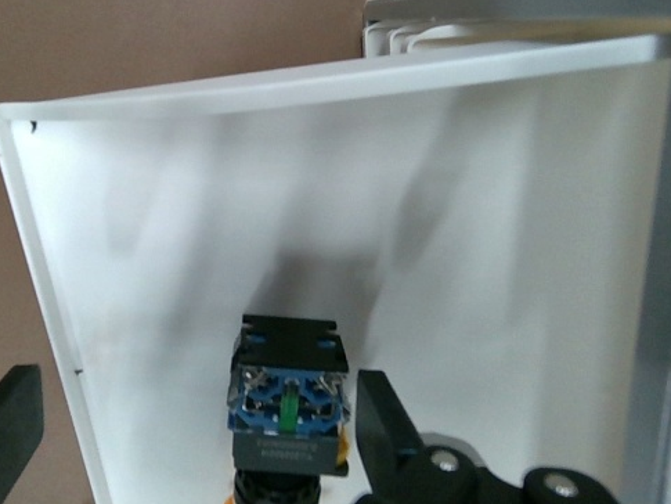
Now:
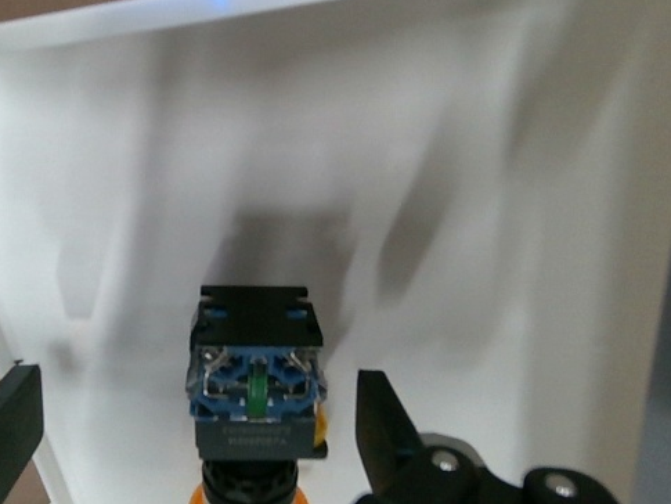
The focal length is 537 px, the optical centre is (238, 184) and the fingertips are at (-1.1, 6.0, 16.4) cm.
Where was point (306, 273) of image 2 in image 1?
[336, 308]
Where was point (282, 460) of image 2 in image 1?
[308, 474]
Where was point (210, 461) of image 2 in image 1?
[243, 471]
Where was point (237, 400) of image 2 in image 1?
[271, 416]
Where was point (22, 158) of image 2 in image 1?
[104, 196]
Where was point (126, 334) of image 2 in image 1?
[176, 352]
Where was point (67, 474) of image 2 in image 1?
[110, 479]
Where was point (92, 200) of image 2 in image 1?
[158, 234]
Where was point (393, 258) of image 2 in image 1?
[416, 301]
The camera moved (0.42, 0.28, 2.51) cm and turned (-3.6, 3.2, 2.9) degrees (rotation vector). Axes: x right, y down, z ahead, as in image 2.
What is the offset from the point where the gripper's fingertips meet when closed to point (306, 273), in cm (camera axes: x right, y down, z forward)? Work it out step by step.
Same point in image 1: (336, 308)
Lens distortion: small
Corrected for the turn = (336, 308) rotated by (3.6, -3.2, -2.9) degrees = (309, 268)
Shift in y = 268 - 273 = -5 px, too small to triangulate
Estimated depth: about 15.8 cm
Right of the camera = (x - centre x) * depth / focal length = (306 - 238) * 15.8 / 537 = 2.0 cm
Down from the camera = (y - centre y) * depth / focal length = (273 - 184) * 15.8 / 537 = 2.6 cm
Offset = (right, down, depth) - fingertips = (2.0, 2.6, 15.8) - (-1.1, 6.0, 16.4) = (3.1, -3.4, -0.6) cm
If I closed now, would that point be between the fingertips? no
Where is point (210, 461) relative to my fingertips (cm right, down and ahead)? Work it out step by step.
Same point in image 1: (243, 471)
Lens distortion: small
Corrected for the turn = (243, 471) rotated by (3.6, -3.2, -2.9) degrees = (227, 429)
Shift in y = 429 - 461 = -32 px
Pixels from centre = 429 - 184 = 245 px
Depth = (focal length * move down - pixels from centre * move ahead) / shift = (537 * 0.28 - 245 * 2.51) / (-32) = (150.36 - 614.95) / (-32) = -464.59 / (-32) = 14.5 cm
Right of the camera = (x - centre x) * depth / focal length = (210 - 238) * 14.5 / 537 = -0.8 cm
Down from the camera = (y - centre y) * depth / focal length = (461 - 184) * 14.5 / 537 = 7.5 cm
Offset = (right, down, depth) - fingertips = (-0.8, 7.5, 14.5) - (-1.1, 6.0, 16.4) = (0.3, 1.5, -1.9) cm
If I closed now, would that point be between the fingertips? maybe
